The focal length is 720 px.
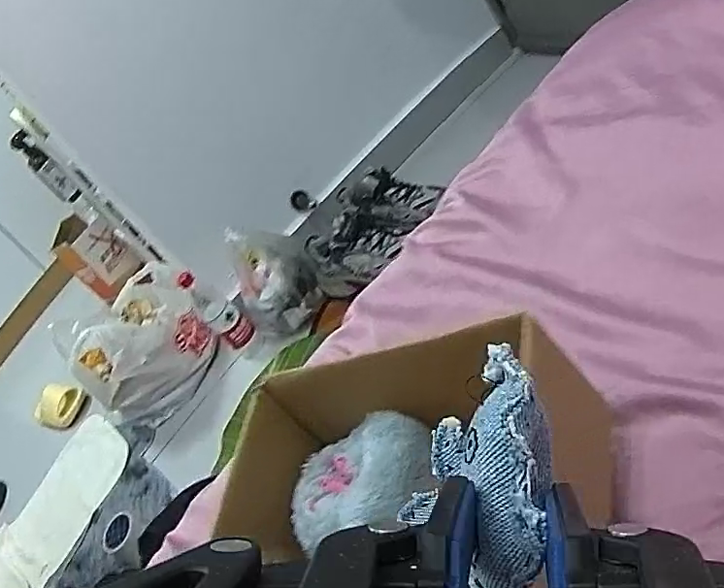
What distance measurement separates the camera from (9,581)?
4.630ft

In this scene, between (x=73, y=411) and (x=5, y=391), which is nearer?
(x=73, y=411)

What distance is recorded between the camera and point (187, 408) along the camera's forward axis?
144.4 centimetres

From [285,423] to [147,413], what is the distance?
3.814ft

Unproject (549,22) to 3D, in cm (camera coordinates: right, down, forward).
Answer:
(40.2, -61.6, 151.5)

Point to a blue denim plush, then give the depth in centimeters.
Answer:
(504, 457), 13.3 centimeters

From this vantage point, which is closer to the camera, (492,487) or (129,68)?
(492,487)

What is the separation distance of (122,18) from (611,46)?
994mm

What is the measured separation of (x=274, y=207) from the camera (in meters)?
1.485

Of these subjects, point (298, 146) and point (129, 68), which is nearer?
point (129, 68)

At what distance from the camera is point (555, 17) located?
1487mm

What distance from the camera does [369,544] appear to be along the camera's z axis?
9.3 cm

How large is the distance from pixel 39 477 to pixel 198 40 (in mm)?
1120

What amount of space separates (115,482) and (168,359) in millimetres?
284

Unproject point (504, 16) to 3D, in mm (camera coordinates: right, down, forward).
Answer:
(317, -666, 1619)

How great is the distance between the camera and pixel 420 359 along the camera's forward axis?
1.052 feet

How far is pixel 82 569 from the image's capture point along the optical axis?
1291 mm

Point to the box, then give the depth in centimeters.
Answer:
(568, 396), 28.0 centimeters

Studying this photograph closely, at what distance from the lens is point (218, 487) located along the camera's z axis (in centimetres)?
49.2
